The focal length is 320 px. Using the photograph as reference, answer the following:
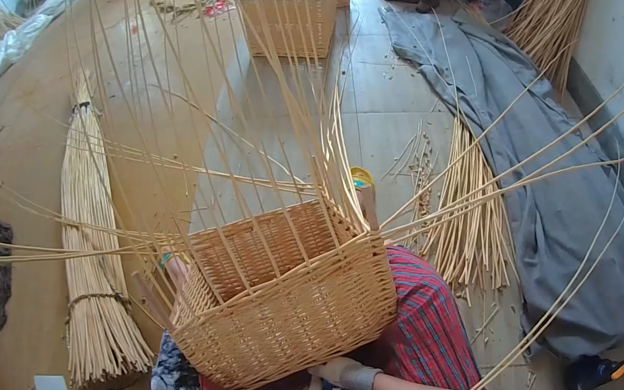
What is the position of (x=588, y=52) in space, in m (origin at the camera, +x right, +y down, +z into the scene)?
(1.272, -0.674, 0.990)

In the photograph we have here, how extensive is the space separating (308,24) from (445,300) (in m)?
1.164

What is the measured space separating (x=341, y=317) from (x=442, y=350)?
0.634ft

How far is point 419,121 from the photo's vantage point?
3.909 feet

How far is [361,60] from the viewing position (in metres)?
1.402

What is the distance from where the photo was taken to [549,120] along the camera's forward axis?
3.413ft

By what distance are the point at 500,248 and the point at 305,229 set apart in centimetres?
61.4

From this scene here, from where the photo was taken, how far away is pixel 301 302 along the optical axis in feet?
1.777

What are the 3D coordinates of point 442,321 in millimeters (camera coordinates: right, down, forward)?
(219, 225, 501)

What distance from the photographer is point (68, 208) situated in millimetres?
944

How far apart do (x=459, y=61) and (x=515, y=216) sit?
787 millimetres

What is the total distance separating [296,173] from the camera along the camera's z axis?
1.082 meters

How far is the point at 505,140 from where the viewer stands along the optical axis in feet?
3.458

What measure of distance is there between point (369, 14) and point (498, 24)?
2.422 ft

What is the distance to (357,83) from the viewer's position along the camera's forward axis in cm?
133.1

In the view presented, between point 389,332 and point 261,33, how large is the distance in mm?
1408

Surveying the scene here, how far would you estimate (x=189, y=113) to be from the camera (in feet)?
4.296

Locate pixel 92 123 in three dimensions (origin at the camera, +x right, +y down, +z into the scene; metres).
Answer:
(-1.034, -0.308, 1.221)
